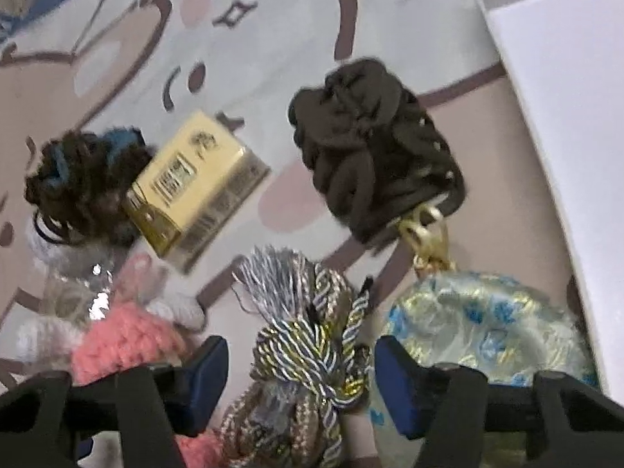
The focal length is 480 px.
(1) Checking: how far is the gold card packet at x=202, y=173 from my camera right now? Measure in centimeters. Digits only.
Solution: 24.4
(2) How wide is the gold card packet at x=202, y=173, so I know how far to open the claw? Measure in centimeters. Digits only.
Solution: 7.2
